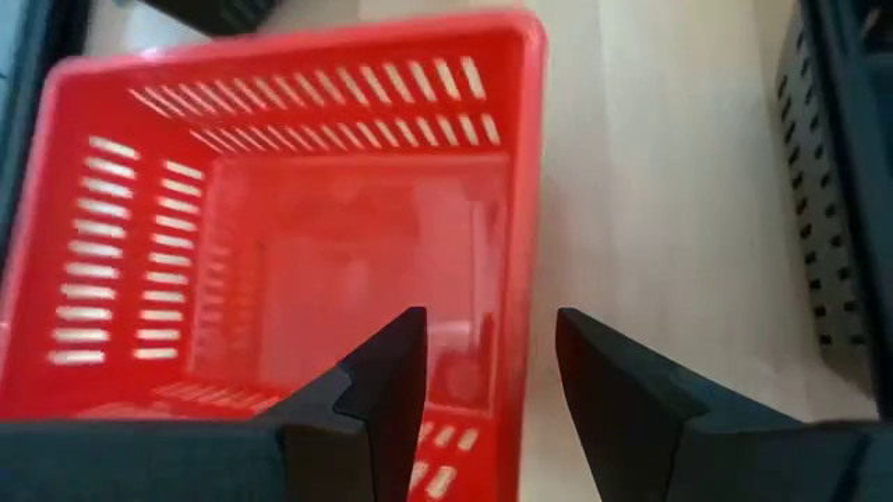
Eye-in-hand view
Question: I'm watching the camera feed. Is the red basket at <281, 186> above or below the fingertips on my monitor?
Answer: Above.

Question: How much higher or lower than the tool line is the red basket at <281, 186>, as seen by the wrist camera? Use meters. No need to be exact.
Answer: Up 0.02 m.

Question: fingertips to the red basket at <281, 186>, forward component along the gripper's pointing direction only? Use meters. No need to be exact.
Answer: 0.08 m.

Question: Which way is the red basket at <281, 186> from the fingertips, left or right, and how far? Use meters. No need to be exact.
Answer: Left 0.08 m.

